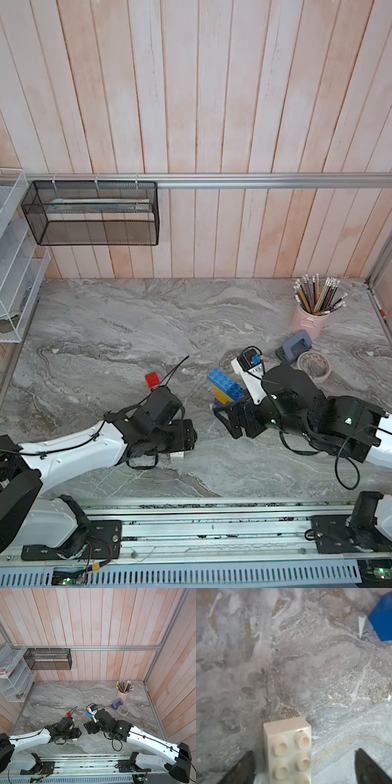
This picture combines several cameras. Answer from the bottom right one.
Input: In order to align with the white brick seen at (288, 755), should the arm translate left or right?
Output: left
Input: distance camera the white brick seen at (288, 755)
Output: 9.3 centimetres
